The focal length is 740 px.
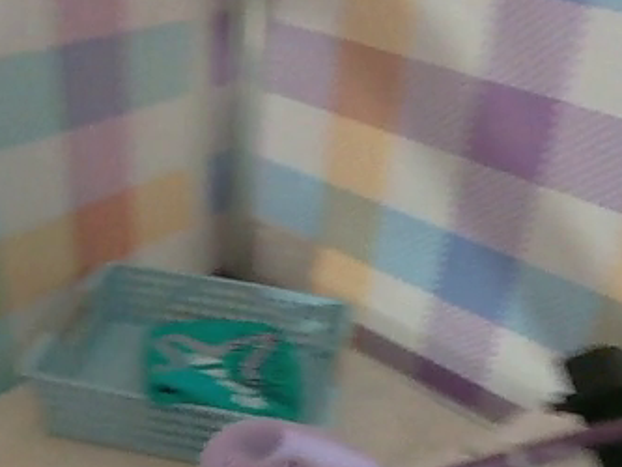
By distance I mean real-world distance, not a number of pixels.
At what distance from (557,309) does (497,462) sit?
53.5 cm

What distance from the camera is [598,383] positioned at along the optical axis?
0.898 ft

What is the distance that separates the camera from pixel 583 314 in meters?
0.75

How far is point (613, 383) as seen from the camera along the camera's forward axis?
0.27m

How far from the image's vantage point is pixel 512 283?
31.13 inches

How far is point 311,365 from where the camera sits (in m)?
0.83

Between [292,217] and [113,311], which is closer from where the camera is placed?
[113,311]

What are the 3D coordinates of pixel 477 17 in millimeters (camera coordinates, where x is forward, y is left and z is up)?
(718, -161, 208)

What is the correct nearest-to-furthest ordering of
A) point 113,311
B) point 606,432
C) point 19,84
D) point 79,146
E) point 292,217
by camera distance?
point 606,432 → point 19,84 → point 79,146 → point 113,311 → point 292,217

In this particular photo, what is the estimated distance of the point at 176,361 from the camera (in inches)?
30.01

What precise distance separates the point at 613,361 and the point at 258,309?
579mm

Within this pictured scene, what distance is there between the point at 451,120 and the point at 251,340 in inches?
12.63

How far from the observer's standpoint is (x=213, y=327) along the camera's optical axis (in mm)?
831

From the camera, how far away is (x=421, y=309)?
2.882ft

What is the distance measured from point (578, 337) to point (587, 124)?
0.22 m

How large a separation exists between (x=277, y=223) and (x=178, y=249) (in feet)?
0.44

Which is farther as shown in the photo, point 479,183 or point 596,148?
point 479,183

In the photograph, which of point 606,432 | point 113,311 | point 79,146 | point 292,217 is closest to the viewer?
point 606,432

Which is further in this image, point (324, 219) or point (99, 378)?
point (324, 219)

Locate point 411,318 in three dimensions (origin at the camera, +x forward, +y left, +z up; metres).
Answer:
(0.891, -0.122, -0.104)

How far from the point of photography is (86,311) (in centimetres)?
79.6

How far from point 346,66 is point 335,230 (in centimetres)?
20.5

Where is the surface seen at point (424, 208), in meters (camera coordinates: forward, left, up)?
(0.828, -0.128, 0.028)
